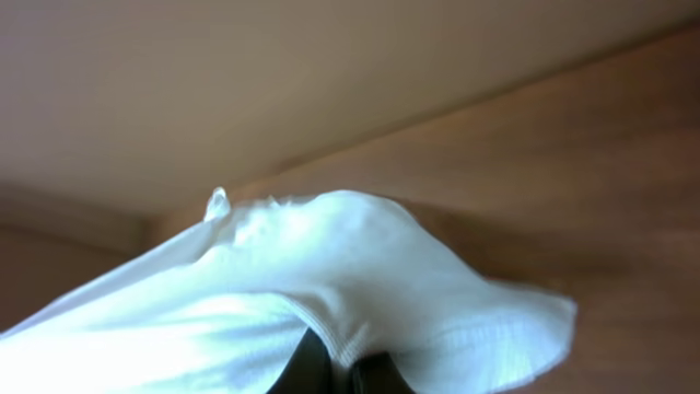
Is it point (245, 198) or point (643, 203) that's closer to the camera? Should be point (643, 203).
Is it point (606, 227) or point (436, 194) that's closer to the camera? Should be point (606, 227).
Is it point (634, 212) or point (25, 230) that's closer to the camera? Should be point (634, 212).
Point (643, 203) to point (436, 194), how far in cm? Best guess: 24.7 cm.
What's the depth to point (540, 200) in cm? 45.9 cm, roughly.
